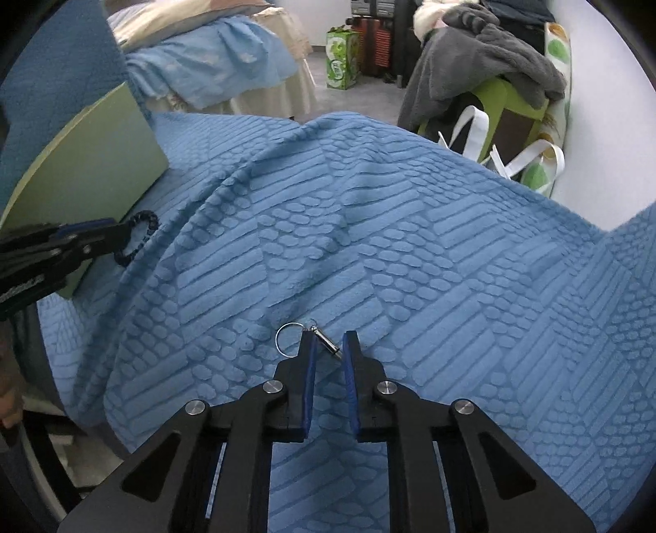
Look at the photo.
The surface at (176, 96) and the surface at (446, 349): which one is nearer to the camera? surface at (446, 349)
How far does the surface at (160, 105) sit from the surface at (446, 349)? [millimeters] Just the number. 594
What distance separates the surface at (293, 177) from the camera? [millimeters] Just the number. 184
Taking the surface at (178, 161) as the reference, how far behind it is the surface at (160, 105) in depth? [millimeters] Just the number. 125
